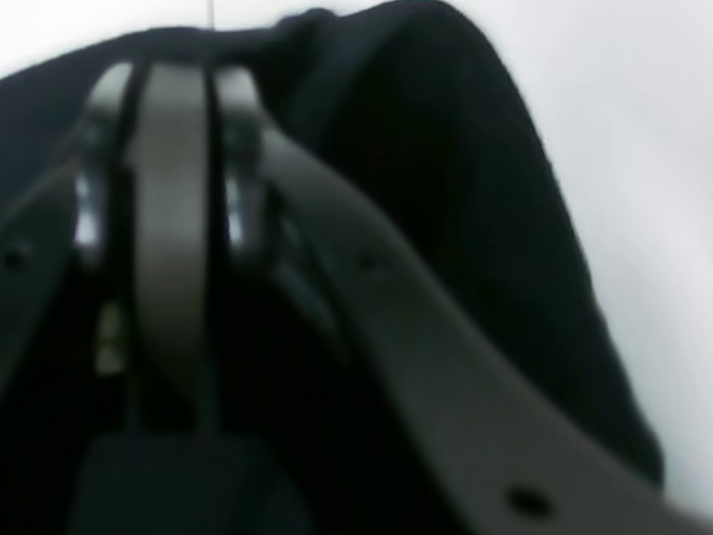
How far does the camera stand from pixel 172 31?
25.0 centimetres

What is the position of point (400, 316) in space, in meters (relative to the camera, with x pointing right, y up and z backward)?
(0.004, -0.004, -0.080)

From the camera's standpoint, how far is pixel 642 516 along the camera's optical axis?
0.209 feet

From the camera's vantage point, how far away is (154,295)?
9.3 centimetres

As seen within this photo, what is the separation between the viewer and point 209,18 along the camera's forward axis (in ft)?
0.819

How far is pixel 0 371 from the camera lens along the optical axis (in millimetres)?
68

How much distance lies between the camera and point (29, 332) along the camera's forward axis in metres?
0.073

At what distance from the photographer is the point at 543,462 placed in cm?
6.7

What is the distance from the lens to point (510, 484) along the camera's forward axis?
0.211ft

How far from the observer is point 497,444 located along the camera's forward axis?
0.068 meters
